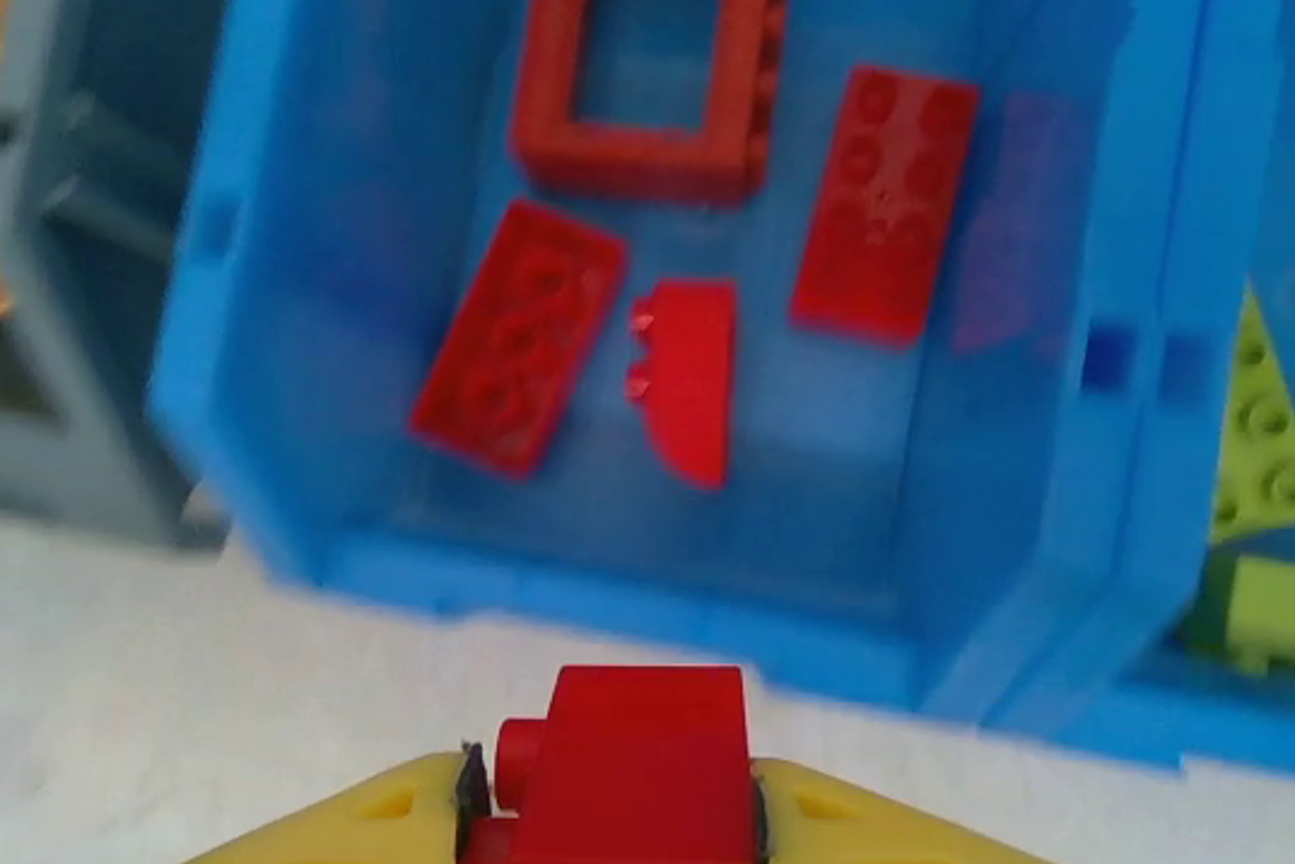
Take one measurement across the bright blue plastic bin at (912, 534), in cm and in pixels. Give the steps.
Actual span ≈ 16.2 cm
Edges: (172, 295), (1233, 295)
Span in the image = 1233 - 172 = 1061 px
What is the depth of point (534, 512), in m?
0.256
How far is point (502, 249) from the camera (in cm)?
23.8
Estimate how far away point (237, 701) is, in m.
0.269
